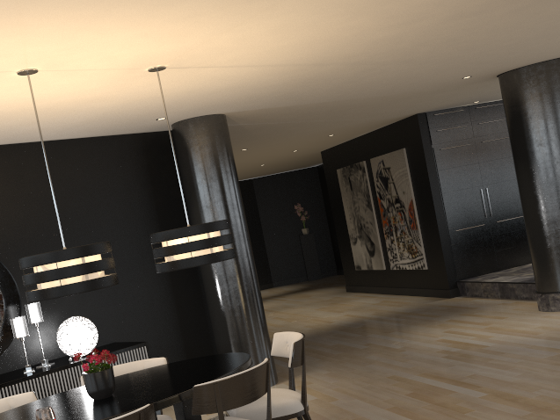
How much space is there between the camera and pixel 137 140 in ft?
25.6

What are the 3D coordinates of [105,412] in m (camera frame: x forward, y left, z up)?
(4.10, 0.94, -1.09)

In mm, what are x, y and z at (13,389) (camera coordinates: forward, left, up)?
(6014, 2103, -1418)

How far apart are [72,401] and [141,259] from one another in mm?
3083

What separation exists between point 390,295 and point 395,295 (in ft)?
0.41

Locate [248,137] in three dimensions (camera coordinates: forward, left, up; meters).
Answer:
(10.17, 0.41, 0.94)

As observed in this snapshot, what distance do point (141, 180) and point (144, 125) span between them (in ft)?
2.05

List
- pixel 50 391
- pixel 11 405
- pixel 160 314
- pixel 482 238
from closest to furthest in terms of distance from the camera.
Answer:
pixel 11 405, pixel 50 391, pixel 160 314, pixel 482 238

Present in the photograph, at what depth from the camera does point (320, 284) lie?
57.6 ft

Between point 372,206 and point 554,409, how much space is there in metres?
8.12

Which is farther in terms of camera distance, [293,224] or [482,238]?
[293,224]

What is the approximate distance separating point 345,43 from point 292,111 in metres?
2.95

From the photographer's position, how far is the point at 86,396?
468 cm

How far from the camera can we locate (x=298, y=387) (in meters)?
7.35

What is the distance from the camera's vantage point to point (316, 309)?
42.8 ft

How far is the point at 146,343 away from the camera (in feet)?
22.5

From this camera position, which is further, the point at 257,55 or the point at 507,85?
the point at 507,85

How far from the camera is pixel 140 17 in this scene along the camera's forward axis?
156 inches

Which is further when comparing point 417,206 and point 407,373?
point 417,206

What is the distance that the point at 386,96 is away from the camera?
882 cm

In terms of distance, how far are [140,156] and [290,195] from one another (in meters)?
11.5

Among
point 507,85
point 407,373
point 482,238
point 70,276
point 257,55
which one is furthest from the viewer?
point 482,238

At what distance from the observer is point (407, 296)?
12.5m
